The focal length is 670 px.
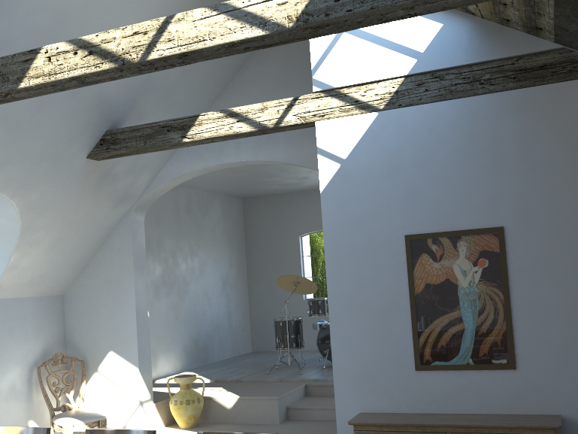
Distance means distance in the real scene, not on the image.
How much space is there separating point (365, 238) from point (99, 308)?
385 cm

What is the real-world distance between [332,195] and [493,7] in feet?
5.99

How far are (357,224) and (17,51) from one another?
2.88m

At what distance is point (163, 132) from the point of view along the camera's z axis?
611cm

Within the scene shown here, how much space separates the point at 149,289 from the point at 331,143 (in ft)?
16.7

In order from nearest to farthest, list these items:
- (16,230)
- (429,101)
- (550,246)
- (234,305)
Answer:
(550,246) → (429,101) → (16,230) → (234,305)

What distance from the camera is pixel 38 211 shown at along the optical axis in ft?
21.3

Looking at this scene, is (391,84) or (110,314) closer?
(391,84)

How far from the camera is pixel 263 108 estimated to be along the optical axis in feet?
18.9

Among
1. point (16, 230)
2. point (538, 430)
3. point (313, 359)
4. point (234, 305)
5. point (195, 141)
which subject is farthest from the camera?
point (234, 305)

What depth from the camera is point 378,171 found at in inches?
209

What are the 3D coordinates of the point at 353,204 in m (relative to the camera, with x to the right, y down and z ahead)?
(0.52, -0.10, 5.38)

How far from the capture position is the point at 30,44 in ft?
16.4

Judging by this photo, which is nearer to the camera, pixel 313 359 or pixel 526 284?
pixel 526 284

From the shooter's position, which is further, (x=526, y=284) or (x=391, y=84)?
(x=391, y=84)

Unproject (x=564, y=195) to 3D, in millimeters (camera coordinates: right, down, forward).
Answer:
(1972, -155, 4799)

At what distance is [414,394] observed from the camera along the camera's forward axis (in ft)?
16.7

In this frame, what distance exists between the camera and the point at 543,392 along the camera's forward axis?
4.76m

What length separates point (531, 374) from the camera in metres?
4.79

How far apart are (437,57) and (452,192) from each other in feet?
3.48

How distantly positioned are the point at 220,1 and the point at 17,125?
84.9 inches

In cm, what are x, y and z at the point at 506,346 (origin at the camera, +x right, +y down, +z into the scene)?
(159, 95, 487)

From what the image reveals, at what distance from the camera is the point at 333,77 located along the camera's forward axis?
5515 mm
